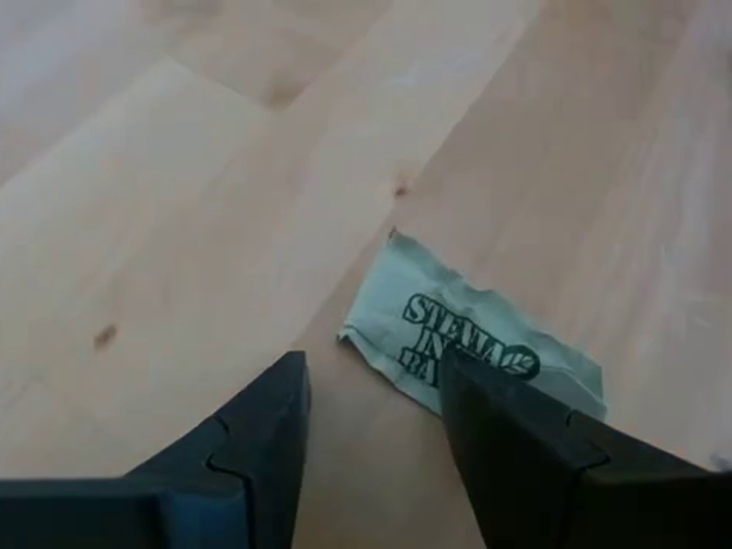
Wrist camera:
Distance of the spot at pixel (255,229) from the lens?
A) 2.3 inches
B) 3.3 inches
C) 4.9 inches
C) 4.9 inches
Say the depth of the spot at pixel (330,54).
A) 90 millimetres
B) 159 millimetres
B) 159 millimetres
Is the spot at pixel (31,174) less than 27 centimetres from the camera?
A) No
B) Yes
B) Yes
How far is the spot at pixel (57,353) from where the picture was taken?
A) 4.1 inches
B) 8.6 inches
A) 4.1 inches
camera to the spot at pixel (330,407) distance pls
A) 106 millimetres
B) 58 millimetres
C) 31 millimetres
A) 106 millimetres
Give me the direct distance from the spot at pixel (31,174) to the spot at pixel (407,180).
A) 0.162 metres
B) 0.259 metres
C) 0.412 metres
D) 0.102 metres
D) 0.102 metres
